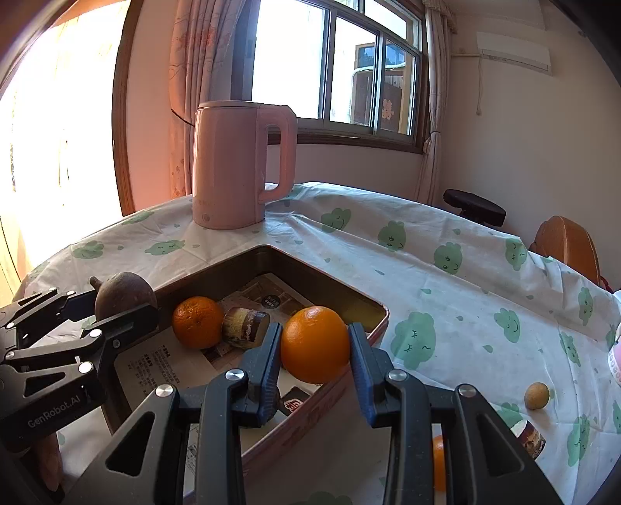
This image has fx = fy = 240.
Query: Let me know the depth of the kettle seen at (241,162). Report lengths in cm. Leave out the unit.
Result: 34
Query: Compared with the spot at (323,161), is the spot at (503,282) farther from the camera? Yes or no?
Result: no
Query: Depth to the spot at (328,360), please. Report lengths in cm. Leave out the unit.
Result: 10
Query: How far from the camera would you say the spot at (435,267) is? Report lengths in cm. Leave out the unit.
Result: 30
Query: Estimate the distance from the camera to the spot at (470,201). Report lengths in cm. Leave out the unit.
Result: 157
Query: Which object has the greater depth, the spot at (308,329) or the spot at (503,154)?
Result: spot at (503,154)
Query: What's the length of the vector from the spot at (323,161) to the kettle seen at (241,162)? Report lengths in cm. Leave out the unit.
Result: 111
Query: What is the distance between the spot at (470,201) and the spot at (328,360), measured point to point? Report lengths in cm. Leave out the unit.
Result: 203
